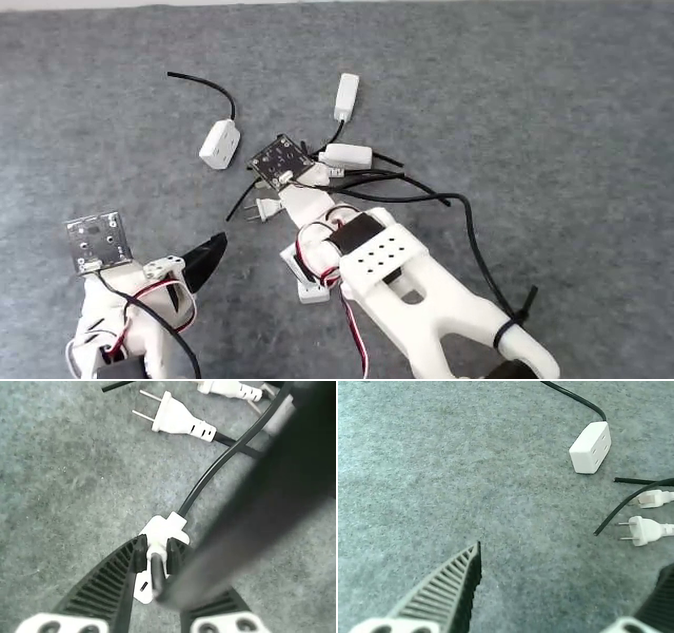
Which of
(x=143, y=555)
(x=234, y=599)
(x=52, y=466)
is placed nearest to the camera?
(x=234, y=599)

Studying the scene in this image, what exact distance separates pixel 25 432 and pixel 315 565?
197 millimetres

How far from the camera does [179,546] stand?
0.118 metres

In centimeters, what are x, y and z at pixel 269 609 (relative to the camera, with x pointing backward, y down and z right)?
(-16.2, 7.1, 7.0)

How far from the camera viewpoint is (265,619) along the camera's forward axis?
0.163 meters

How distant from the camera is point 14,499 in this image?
14.0 centimetres

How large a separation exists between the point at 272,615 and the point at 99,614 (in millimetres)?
132

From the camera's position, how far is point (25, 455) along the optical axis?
13.8 centimetres

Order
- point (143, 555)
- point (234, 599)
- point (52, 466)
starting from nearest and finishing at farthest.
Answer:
point (234, 599)
point (143, 555)
point (52, 466)

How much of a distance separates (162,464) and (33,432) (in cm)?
7.6

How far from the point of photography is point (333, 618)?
164mm

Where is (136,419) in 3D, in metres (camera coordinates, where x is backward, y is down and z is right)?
(-0.136, -0.049, -0.017)

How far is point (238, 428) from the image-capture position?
137 millimetres

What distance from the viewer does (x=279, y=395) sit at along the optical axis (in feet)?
0.417

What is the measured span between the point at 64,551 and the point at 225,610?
0.356ft

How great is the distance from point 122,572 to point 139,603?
6.8 cm

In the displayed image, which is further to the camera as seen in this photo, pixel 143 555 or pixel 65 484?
pixel 65 484

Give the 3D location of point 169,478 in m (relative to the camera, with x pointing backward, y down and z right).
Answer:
(-0.142, -0.015, 0.002)

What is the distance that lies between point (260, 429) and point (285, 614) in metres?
0.124

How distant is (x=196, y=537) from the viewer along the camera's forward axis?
0.151 m

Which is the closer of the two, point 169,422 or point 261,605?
point 169,422

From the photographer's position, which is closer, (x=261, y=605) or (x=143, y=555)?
(x=143, y=555)

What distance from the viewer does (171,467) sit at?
0.463 ft
